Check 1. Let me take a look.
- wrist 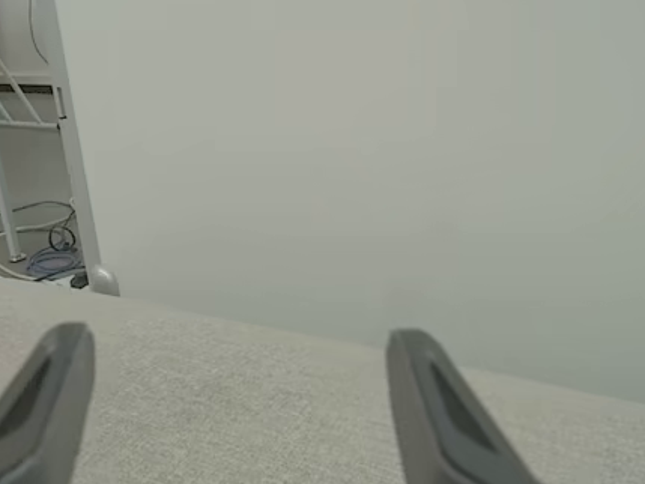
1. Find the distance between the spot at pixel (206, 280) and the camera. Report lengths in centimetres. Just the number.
78.7
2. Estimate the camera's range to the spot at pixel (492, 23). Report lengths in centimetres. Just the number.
56.1
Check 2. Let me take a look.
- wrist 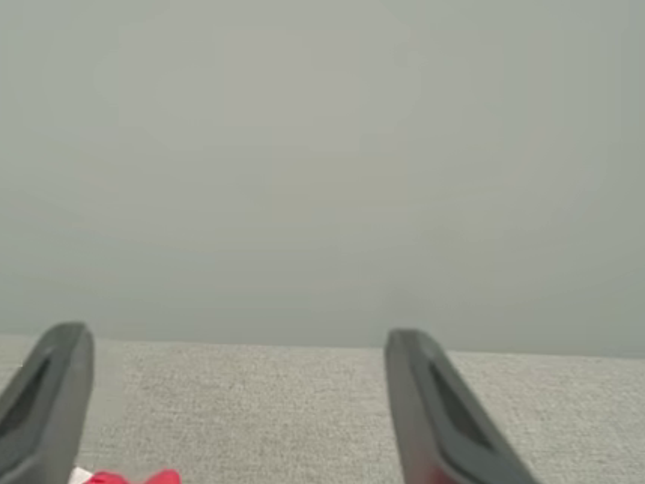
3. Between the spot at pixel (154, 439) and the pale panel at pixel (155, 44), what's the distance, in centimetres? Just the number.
33.2
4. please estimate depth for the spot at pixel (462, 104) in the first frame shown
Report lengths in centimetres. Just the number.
59.3
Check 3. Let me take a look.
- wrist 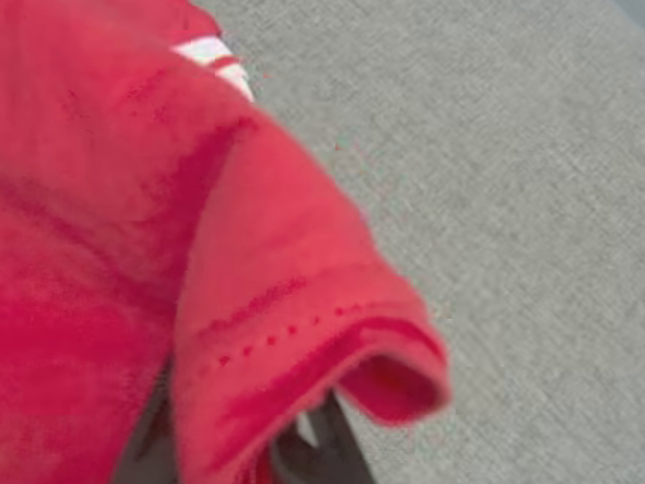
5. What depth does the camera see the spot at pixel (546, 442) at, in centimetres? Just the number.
21.7
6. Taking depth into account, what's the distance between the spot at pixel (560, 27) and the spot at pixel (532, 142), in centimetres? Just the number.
6.0
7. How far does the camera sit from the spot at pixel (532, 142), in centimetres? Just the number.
26.2
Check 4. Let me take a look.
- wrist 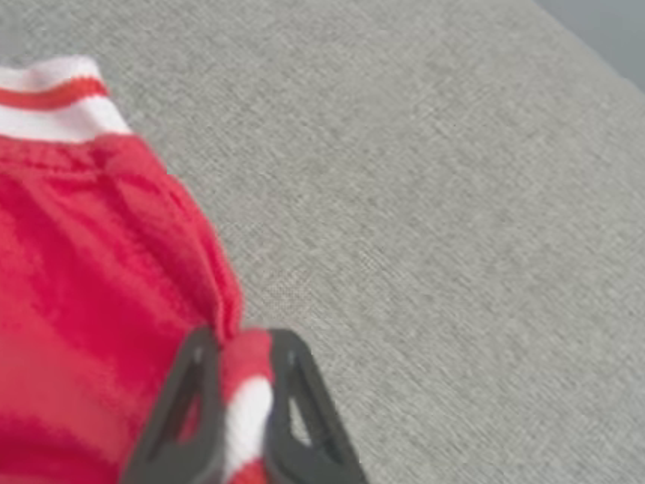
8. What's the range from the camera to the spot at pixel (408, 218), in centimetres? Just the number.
24.2
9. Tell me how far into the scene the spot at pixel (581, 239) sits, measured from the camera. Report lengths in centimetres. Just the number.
26.8
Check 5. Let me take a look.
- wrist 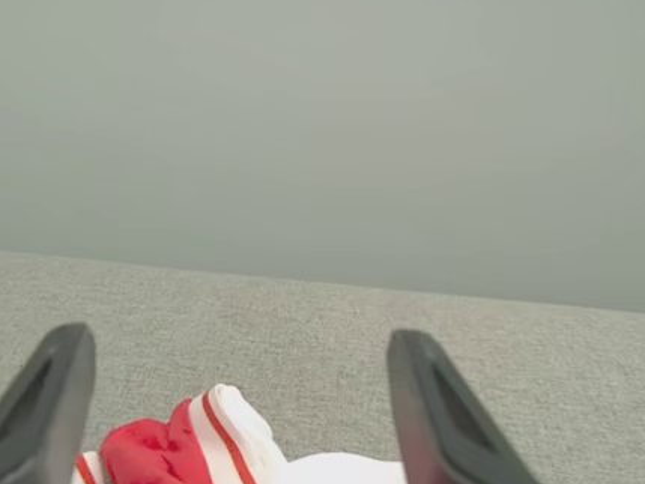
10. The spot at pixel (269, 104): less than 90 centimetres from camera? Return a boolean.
True
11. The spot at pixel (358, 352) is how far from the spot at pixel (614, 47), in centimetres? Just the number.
33.6
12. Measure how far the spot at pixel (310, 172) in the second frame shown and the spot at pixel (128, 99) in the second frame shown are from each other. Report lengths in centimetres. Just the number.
15.4
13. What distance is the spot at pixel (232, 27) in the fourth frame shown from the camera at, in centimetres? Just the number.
24.6
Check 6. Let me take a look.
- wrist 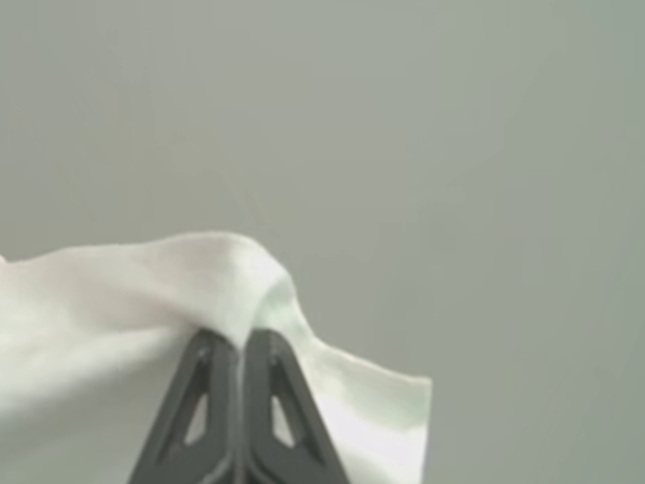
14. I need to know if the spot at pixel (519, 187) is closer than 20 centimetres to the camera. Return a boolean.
False
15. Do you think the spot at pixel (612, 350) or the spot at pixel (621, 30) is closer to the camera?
spot at pixel (621, 30)
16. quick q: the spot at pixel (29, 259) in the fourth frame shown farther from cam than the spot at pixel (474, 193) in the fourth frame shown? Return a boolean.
False
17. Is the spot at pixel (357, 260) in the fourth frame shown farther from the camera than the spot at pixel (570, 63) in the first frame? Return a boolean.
False
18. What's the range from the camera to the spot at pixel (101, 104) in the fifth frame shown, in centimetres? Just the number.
60.3
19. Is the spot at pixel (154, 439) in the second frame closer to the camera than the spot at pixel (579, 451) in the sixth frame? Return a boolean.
True
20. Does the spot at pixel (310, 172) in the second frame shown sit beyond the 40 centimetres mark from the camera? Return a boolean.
True
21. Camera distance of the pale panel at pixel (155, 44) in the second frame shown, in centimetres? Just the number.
54.7
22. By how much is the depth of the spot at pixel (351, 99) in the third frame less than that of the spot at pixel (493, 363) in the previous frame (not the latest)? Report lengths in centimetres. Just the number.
12.8
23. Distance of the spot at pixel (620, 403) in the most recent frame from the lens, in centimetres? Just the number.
46.6
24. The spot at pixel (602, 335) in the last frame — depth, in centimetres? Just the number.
45.2
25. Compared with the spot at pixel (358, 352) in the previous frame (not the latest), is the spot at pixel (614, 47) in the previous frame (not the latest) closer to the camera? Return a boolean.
False
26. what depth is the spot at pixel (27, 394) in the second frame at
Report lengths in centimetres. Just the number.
8.9
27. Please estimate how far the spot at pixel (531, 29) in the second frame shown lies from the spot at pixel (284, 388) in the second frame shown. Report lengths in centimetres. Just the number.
33.3
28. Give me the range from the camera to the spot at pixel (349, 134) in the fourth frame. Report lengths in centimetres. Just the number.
24.7
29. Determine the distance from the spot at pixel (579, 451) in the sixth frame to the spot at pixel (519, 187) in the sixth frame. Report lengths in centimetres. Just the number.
17.8
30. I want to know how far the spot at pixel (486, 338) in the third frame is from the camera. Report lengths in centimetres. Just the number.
22.4
